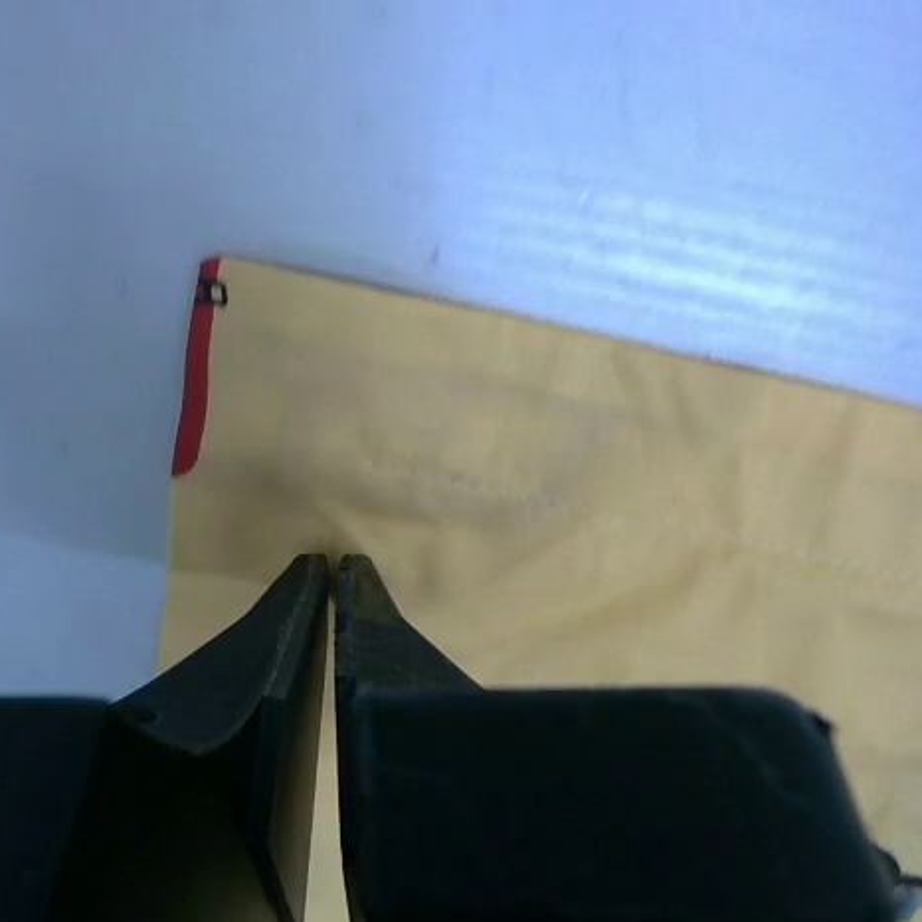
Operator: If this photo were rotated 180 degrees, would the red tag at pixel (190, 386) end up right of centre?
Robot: Yes
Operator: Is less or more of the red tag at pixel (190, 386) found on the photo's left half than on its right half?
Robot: More
